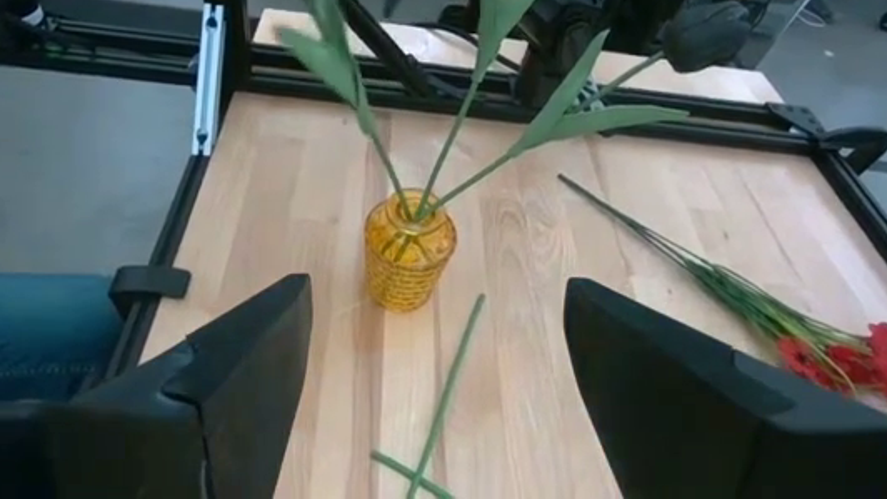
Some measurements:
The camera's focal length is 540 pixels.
> Along the viewing direction, how far away is the yellow vase? Measure in cm. Round it.
40 cm
> Along the viewing direction, how far away is the green stem located at [479, 304]? Measure in cm. Round it.
47 cm
> Can I get the width of the yellow vase? Measure in cm. Round it.
6 cm
